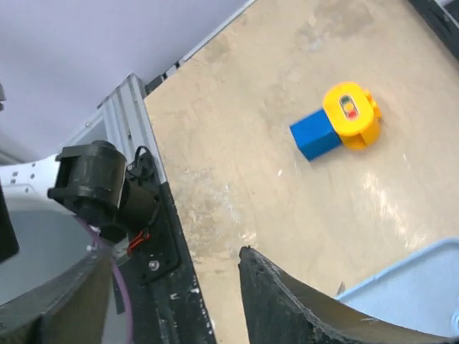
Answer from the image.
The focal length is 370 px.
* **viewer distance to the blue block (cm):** 37
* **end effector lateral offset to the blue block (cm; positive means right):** +14
